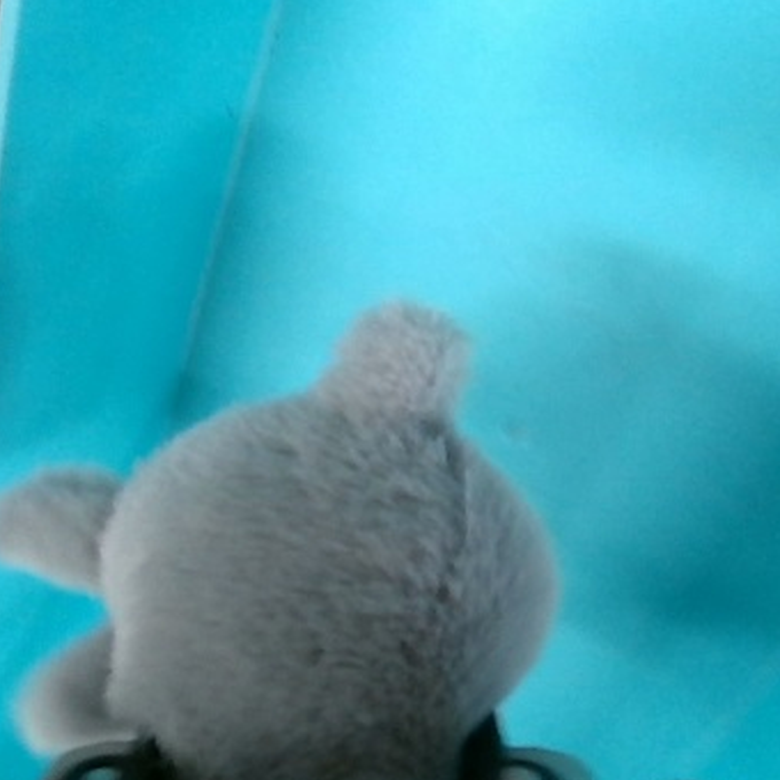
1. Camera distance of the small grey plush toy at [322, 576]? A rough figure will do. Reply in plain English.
Along the camera's viewing axis, the small grey plush toy at [322, 576] is 13 cm out.
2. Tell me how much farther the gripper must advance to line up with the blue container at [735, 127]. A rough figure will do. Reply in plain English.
In the gripper's forward direction, the gap from the tips to the blue container at [735, 127] measures 7 cm.
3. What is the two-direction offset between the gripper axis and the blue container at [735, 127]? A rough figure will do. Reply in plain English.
To center the blue container at [735, 127] on the tool axis, the gripper moves 10 cm to the right and 13 cm up.
